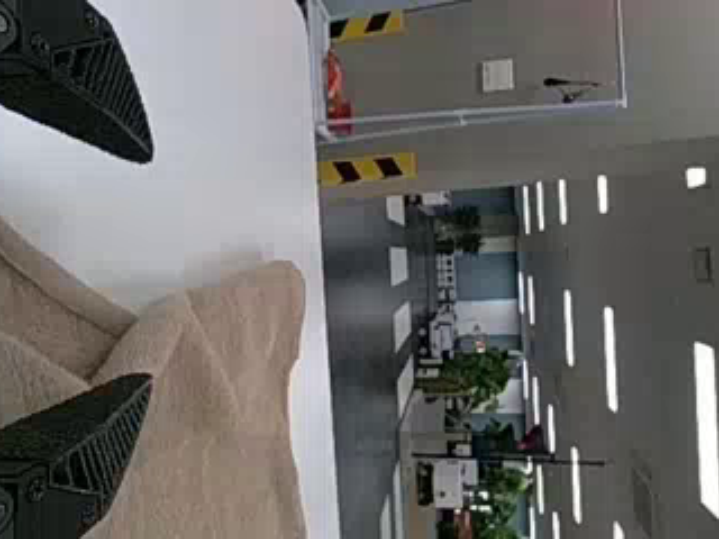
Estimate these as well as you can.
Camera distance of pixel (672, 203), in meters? 4.12 meters.
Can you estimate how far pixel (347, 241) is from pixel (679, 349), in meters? 2.93 meters.
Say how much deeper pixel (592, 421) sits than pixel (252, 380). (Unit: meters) 6.69 meters.
